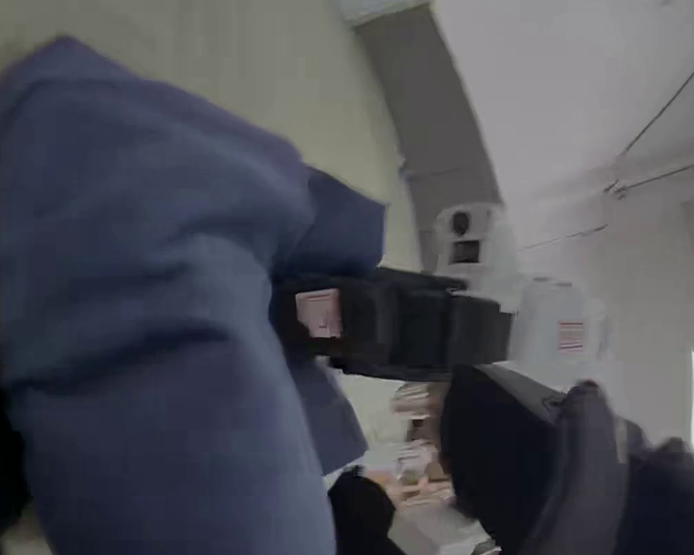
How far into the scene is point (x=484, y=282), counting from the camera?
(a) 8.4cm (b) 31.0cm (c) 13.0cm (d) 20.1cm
(d)
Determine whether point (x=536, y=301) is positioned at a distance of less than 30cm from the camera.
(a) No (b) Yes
(b)
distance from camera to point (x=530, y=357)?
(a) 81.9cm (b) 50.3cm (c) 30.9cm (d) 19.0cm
(d)
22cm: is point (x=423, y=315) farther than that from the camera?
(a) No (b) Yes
(a)
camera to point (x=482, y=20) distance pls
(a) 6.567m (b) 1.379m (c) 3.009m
(b)
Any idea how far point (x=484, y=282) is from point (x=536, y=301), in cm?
3.0cm
